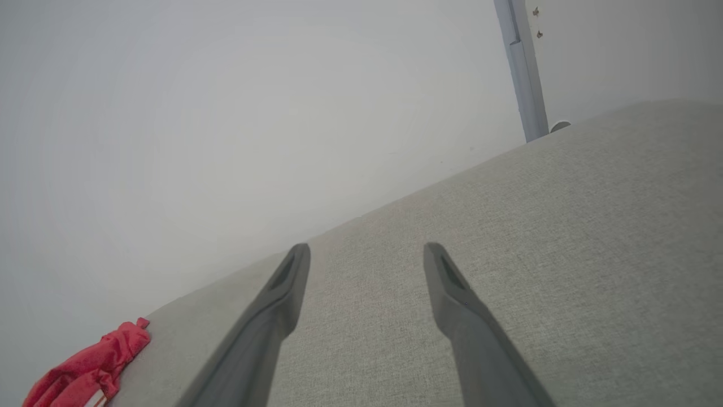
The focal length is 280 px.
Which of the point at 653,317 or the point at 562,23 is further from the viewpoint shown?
the point at 562,23

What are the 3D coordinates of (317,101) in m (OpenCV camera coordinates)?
(-0.077, -0.182, 0.501)

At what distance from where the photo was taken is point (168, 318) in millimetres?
550

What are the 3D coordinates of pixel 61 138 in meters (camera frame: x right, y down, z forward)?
(-0.583, -0.125, 0.517)

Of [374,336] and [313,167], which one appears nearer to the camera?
[374,336]

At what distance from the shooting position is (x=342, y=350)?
0.259 metres

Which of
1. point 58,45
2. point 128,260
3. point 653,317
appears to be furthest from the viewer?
point 128,260

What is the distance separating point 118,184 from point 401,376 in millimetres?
664

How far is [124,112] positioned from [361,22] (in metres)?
0.462

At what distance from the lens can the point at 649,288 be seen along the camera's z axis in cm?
17.2

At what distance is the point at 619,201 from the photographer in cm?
23.3

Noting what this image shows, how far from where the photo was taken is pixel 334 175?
0.560 m

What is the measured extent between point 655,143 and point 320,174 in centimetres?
47.5

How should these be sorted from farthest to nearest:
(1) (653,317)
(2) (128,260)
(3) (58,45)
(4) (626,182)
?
(2) (128,260) > (3) (58,45) > (4) (626,182) > (1) (653,317)

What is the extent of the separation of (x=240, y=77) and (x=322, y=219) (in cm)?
31.1

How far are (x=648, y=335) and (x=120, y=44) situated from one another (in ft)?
2.403

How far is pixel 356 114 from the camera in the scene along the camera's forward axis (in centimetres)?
51.0

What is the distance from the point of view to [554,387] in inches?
6.34

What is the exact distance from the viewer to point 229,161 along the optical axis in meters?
0.548

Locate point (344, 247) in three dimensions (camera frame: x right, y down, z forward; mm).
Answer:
(-22, 64, 394)

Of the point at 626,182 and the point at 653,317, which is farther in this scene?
the point at 626,182

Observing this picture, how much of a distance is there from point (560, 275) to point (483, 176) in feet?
0.571

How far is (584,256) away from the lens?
0.701 ft
